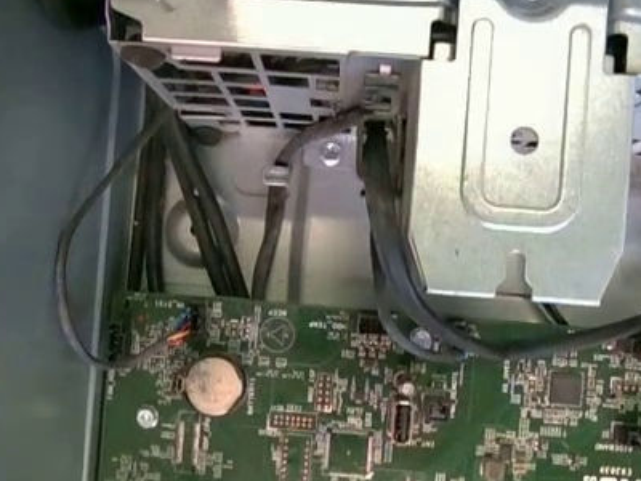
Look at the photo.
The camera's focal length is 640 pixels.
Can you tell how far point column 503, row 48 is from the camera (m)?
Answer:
0.14 m
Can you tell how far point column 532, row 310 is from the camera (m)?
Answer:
0.24 m
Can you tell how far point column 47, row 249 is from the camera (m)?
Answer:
0.18 m
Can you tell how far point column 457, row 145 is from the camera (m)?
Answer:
0.14 m
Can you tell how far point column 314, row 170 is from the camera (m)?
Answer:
0.24 m
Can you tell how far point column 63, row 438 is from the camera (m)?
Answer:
0.20 m
